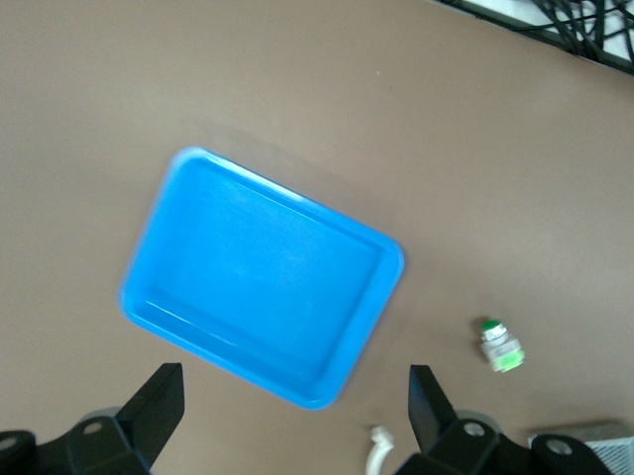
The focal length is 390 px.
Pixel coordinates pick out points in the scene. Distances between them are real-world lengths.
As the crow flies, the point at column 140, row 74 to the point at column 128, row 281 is 286 millimetres.
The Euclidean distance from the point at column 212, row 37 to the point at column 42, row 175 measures 315 millimetres.
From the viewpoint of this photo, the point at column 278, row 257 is 536 millimetres away.
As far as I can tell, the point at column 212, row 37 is 512 millimetres from the camera.
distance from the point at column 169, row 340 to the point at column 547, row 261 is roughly 527 millimetres
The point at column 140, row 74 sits 523 millimetres from the camera.
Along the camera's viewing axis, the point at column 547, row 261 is 512 millimetres out.
